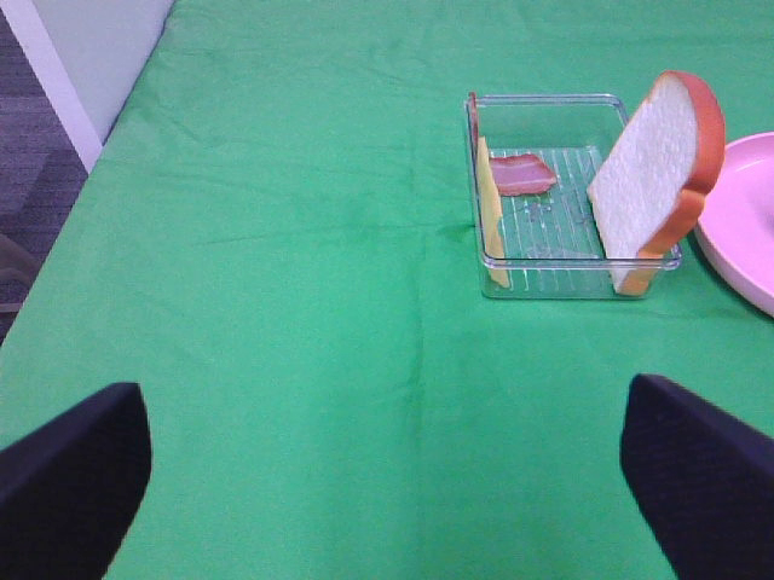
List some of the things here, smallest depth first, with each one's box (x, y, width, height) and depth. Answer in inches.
1. bread slice: [588, 71, 138, 225]; 15.8 in
2. yellow cheese slice: [476, 137, 34, 151]; 16.3 in
3. pink plate: [695, 132, 79, 185]; 18.5 in
4. pink ham slice: [490, 153, 66, 43]; 20.4 in

